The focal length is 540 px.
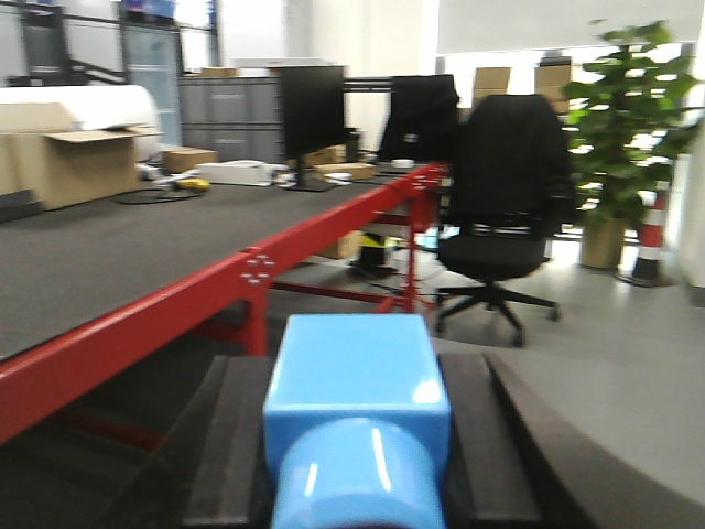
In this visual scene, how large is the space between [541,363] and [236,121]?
1805mm

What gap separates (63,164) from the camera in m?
1.856

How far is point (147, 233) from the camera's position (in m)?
1.539

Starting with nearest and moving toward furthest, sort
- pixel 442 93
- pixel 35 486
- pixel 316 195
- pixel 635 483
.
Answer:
1. pixel 635 483
2. pixel 35 486
3. pixel 316 195
4. pixel 442 93

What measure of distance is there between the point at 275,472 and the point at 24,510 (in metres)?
1.852

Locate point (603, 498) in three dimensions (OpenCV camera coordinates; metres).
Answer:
(0.031, 0.031, 0.068)

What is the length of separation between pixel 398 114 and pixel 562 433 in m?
2.804

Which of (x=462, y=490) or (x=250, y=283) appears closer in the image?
(x=462, y=490)

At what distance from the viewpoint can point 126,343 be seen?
100.4 cm

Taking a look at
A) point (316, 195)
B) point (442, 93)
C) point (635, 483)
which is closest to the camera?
point (635, 483)

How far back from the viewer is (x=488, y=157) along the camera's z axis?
2.751 m

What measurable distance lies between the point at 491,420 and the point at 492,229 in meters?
2.896

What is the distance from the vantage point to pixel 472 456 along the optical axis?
0.085 m

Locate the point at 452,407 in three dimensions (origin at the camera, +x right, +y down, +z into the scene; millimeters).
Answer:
(18, 27, 93)

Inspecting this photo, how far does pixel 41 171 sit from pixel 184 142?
1.071m

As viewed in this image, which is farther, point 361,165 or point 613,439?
point 361,165

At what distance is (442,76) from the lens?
2.663m

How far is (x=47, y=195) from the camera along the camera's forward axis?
1.811 metres

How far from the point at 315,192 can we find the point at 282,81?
0.417 metres

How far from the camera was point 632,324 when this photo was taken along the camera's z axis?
261.2 cm

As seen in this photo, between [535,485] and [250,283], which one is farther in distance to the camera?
[250,283]

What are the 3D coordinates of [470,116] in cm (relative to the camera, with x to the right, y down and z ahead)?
(62.5, -67.1, 278.6)

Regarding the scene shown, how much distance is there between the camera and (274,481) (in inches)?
3.44
